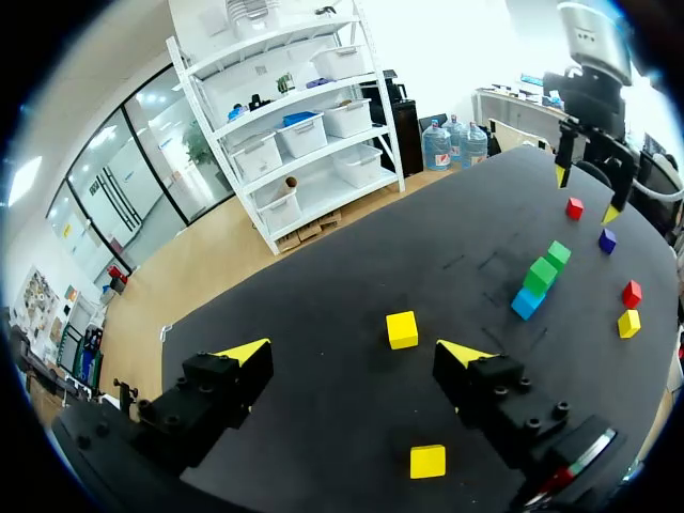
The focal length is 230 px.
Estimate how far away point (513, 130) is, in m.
0.89
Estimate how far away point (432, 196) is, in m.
0.41
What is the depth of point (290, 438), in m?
0.18
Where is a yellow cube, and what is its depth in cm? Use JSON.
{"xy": [402, 330], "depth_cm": 21.9}
